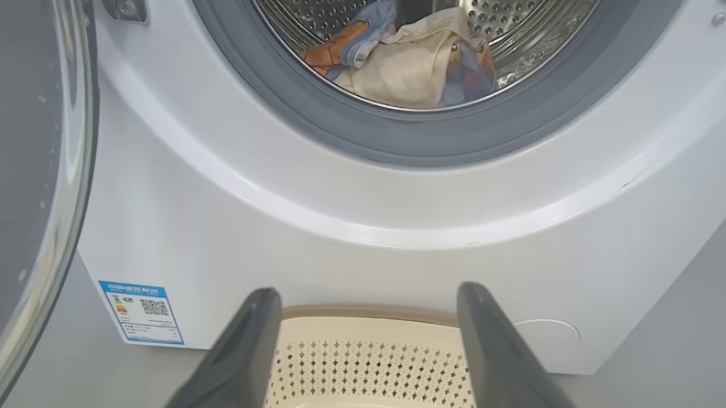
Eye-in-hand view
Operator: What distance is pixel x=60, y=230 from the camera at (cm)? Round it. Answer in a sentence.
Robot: Pixel x=60, y=230 sits about 17 centimeters away.
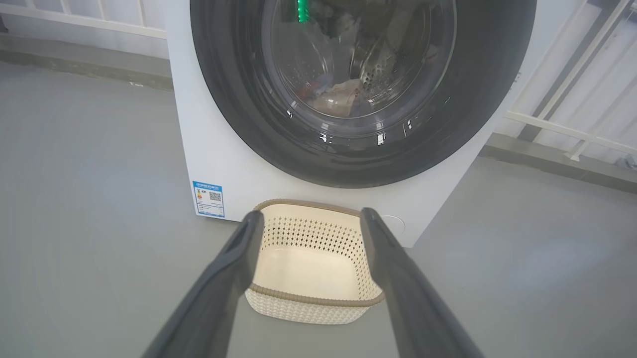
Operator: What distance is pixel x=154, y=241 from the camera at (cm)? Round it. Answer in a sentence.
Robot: Pixel x=154, y=241 sits about 53 centimeters away.
